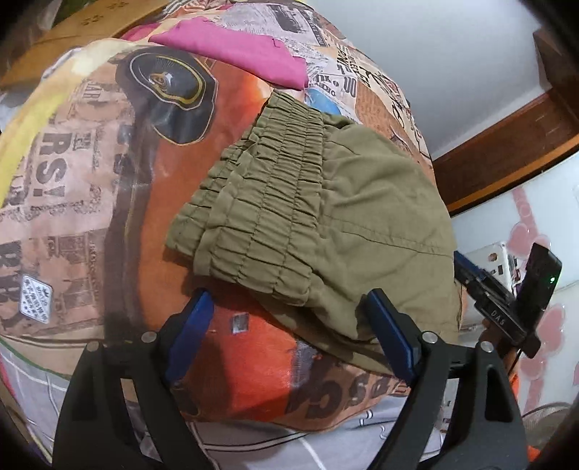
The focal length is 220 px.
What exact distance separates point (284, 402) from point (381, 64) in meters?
1.953

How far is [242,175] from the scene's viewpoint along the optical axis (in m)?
0.113

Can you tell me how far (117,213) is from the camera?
12.5 centimetres

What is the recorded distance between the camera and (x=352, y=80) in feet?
1.134

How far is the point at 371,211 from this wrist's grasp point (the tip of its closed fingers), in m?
0.071

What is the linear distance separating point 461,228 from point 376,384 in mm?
1533

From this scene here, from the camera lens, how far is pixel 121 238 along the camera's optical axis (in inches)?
4.72

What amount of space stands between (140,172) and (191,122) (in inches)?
2.77

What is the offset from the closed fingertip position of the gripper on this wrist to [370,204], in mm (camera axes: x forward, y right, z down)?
(3, 51, -53)

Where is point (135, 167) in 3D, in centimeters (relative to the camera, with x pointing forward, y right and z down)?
(14.2, -12.4, -5.3)

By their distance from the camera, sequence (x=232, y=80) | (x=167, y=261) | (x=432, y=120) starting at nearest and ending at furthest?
(x=167, y=261) < (x=232, y=80) < (x=432, y=120)

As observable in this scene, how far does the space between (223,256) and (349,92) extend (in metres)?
0.385

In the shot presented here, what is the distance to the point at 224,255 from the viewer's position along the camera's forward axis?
3.75 inches

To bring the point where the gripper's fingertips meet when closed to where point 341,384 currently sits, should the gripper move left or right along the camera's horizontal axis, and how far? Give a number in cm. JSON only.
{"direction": "right", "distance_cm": 3.2}

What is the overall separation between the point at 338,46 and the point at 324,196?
0.740 metres

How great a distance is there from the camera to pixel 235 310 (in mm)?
110

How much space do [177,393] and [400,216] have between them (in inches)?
7.04

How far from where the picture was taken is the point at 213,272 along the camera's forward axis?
0.313 feet

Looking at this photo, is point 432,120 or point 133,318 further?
point 432,120

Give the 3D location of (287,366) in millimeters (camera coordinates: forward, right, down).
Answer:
(106, -1, 73)

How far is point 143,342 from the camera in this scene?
0.063 meters

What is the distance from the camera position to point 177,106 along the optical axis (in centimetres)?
16.9

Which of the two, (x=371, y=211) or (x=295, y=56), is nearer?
(x=371, y=211)

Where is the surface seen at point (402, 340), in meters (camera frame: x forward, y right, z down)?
(0.071, 0.044, 0.041)

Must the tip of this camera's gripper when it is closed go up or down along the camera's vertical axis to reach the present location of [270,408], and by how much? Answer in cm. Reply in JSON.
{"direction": "down", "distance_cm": 6.6}

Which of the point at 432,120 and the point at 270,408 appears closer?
the point at 270,408

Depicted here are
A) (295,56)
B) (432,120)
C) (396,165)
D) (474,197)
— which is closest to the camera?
(396,165)
